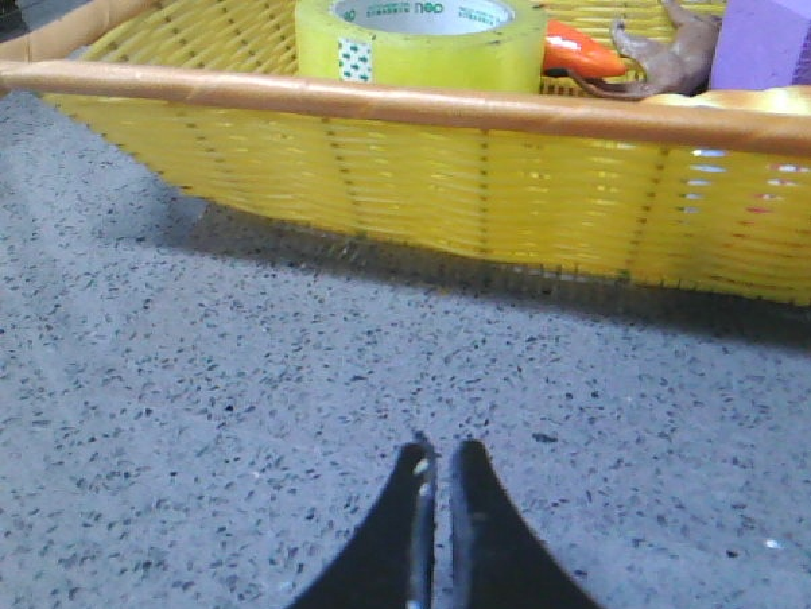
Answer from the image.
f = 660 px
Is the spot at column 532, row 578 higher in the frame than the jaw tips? No.
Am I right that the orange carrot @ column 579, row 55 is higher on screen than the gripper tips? Yes.
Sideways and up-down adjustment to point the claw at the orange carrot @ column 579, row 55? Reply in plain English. Needs 76 mm right and 73 mm up to point at the orange carrot @ column 579, row 55.
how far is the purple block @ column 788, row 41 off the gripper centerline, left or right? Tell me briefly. Best guess: 149 mm right.
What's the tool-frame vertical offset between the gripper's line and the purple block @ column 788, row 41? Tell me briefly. 78 mm up in the tool frame.
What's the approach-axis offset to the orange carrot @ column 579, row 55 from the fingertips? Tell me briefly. 261 mm along the approach axis.
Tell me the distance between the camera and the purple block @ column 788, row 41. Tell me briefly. 277 mm, roughly.
